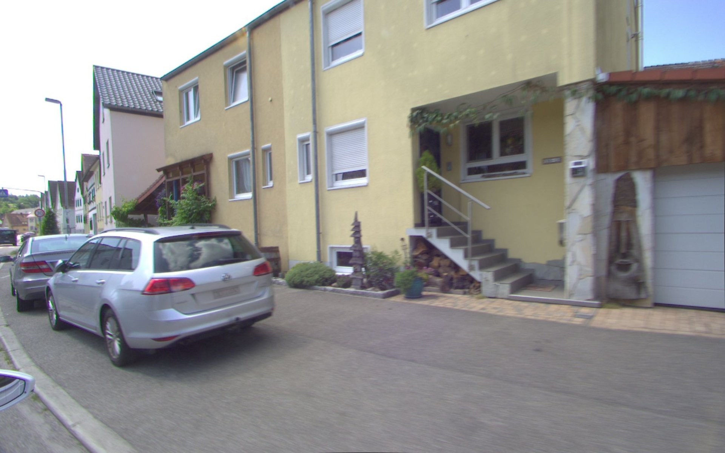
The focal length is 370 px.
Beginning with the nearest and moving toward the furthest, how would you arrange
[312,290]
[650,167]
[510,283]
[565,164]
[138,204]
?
[650,167] < [510,283] < [565,164] < [312,290] < [138,204]

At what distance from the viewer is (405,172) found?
24.5ft

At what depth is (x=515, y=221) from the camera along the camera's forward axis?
7523 mm

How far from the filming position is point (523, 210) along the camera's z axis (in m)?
7.42

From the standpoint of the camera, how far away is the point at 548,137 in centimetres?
711

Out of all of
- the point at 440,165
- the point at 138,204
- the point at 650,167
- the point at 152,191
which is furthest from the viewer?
the point at 138,204

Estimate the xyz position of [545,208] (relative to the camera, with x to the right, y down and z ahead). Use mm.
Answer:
(3528, -463, 7165)

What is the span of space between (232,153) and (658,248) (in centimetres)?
1059

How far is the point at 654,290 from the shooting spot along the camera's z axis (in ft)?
17.7

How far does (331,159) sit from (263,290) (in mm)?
5028

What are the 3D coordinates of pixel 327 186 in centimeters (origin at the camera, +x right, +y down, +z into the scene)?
(-85, -108, 888)

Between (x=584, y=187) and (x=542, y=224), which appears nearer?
(x=584, y=187)

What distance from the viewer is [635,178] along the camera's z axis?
5454 mm

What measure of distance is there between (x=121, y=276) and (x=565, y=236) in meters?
6.02

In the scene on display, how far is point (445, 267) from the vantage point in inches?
288

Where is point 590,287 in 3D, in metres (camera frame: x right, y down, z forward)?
(3.41, 0.78, 5.55)

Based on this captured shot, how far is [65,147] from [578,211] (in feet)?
81.1

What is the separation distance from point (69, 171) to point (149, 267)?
22001mm

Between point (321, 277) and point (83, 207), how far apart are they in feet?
217

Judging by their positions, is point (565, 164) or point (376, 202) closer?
point (565, 164)

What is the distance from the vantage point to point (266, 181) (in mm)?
10480

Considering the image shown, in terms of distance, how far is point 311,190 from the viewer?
30.2ft

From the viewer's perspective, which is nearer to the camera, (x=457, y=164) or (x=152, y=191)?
(x=457, y=164)
